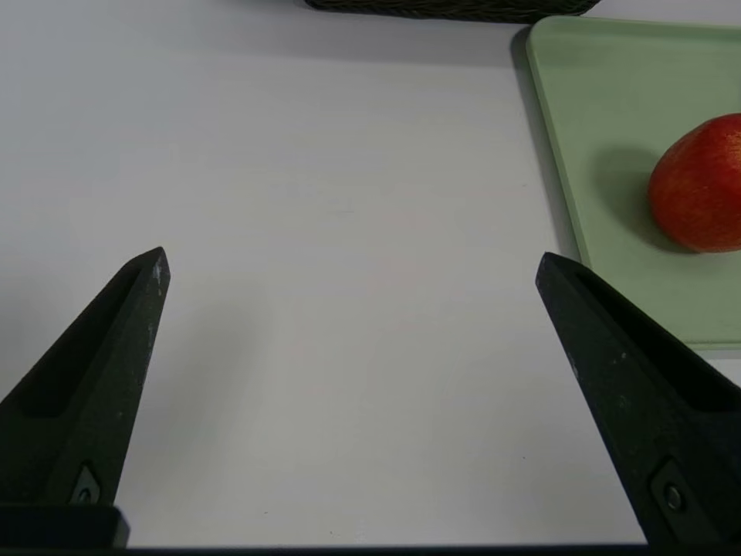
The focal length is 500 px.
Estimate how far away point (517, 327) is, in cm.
28.9
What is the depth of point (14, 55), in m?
0.334
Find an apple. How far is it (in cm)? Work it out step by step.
Pixel: (729, 182)
Edges: (729, 114), (729, 250)
Apparent span = 250 − 114 = 136 px
True span ≈ 7.7 cm
Depth = focal length × true span / apparent span = 500 × 7.7 / 136 = 28.3 cm
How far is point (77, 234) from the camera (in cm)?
28.7
